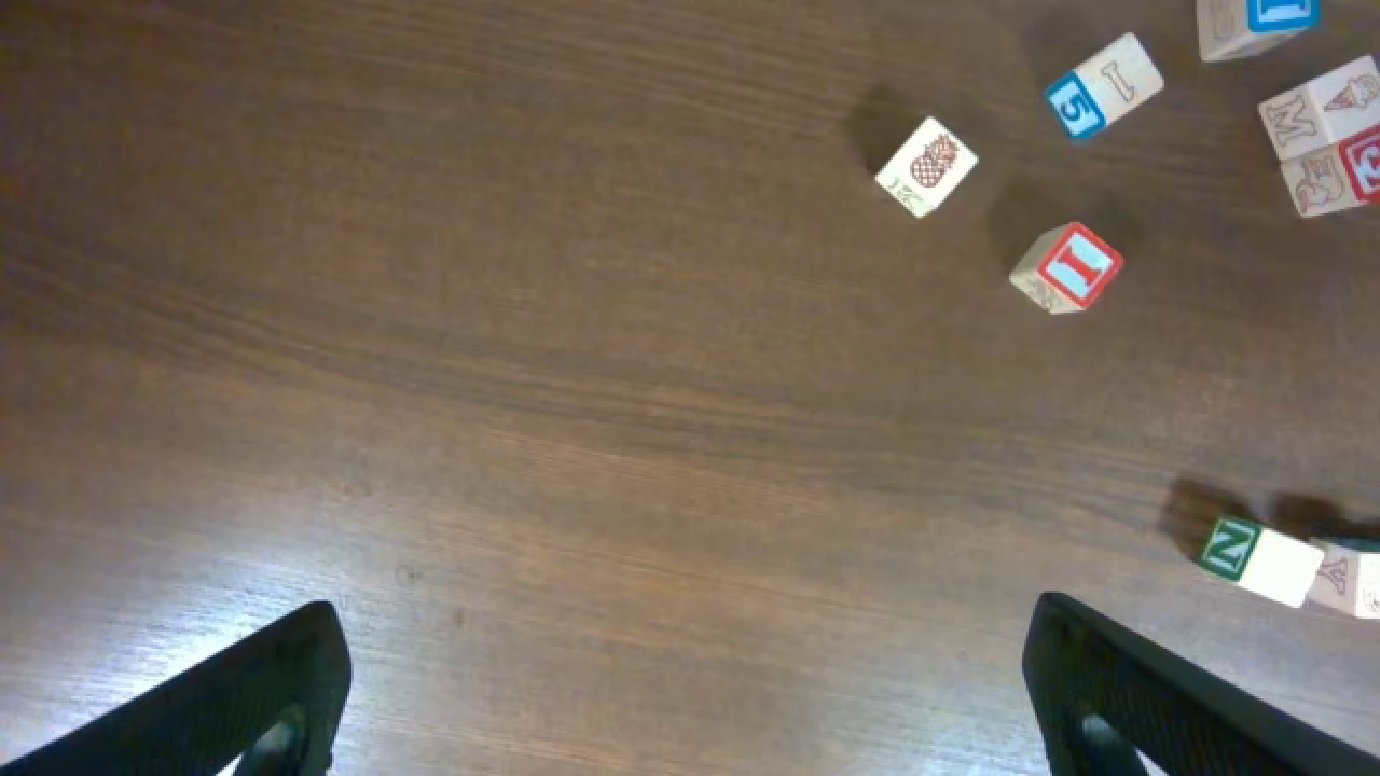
Is the red-bordered block at <1081, 266> less than 1.3 centimeters in width? Return JSON.
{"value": false}
Does the pineapple block at <932, 162> have to shift right or left so it's in the horizontal middle of the photo? Return JSON.
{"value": "left"}
i want the red-bordered block at <1081, 266> where the pineapple block at <932, 162> is. how far left/right, up/down and forward/back in camera terms? Give it in cm. Use signs: + is left and down and forward. Return JSON.
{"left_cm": 6.8, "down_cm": -4.7, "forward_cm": 0.1}
